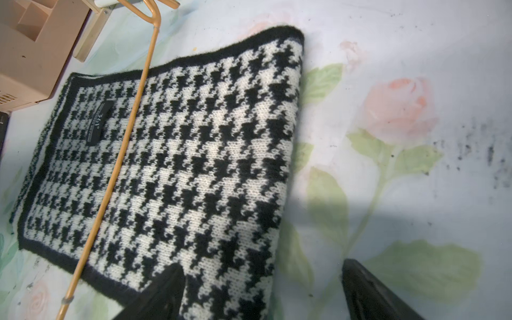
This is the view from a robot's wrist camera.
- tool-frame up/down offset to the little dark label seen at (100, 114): 4.4 cm up.
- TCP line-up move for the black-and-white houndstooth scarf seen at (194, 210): 4.8 cm left; 0.0 cm up.
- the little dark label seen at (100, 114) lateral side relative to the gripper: Left.
